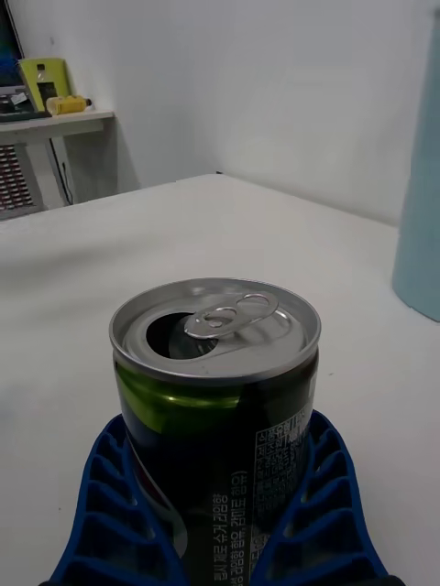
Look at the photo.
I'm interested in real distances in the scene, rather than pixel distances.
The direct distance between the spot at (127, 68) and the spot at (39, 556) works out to 127.8 centimeters.
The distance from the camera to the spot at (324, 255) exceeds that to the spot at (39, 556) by 26.1 centimeters.
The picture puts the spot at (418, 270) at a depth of 30.9 centimeters.
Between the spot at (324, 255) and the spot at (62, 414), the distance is 32.9 centimeters.
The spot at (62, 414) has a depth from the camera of 25.3 centimeters.
